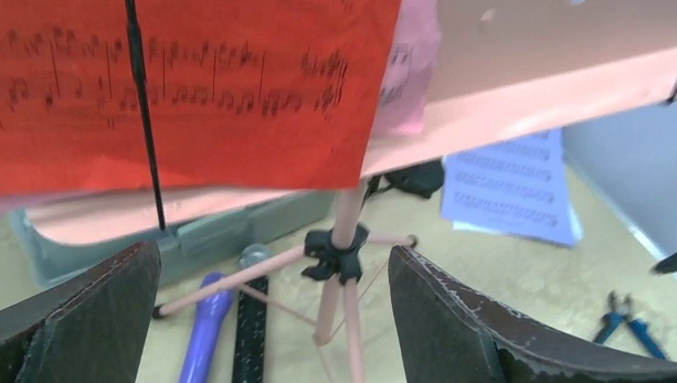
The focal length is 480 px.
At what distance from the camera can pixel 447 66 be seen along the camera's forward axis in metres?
0.251

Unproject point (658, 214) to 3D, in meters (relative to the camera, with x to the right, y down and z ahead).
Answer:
(0.533, 0.038, 0.841)

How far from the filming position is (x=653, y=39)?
11.67 inches

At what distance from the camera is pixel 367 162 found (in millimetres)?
240

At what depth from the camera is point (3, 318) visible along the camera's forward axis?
0.082 meters

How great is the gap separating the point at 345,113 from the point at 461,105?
0.086 m

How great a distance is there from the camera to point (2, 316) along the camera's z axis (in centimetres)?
8.3

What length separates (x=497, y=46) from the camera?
25.3 cm

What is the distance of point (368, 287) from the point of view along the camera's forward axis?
2.298 feet

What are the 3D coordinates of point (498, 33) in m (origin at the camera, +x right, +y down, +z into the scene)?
(0.081, -0.081, 0.247)

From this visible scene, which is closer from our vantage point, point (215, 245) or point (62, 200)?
point (62, 200)

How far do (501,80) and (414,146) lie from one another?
7.1cm

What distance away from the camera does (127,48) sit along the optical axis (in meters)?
0.171

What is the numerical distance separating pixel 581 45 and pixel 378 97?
0.462ft

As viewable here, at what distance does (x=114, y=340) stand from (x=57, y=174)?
0.114 meters

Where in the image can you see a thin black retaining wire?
(138,72)

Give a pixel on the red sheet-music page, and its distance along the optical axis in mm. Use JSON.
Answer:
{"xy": [101, 50], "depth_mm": 168}

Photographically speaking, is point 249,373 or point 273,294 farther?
point 273,294

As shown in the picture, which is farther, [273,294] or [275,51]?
[273,294]
